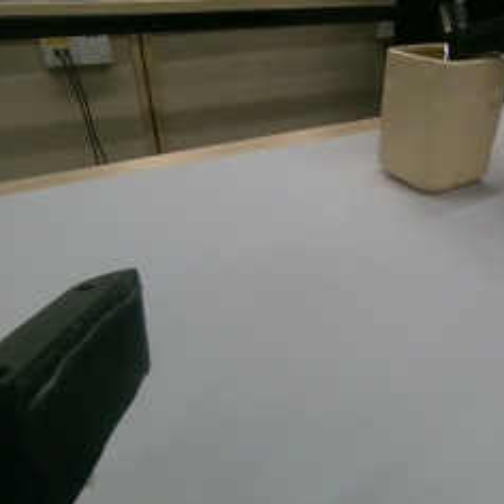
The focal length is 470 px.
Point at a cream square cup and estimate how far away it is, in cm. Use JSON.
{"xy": [445, 95], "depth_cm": 35.1}
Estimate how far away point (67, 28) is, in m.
0.920
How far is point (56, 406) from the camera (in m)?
0.065
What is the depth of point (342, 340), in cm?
24.7
